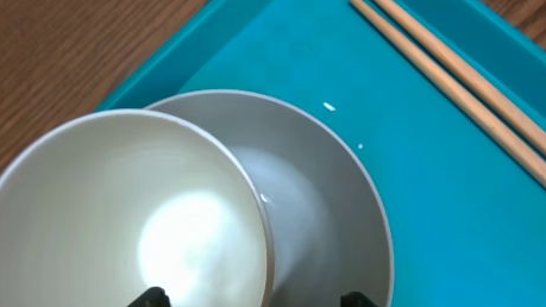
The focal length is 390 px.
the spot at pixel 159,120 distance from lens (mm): 105
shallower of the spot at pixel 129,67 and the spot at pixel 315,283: spot at pixel 315,283
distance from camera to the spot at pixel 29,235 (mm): 106
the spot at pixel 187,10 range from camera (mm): 205
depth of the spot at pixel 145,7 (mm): 206
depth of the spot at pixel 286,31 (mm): 195
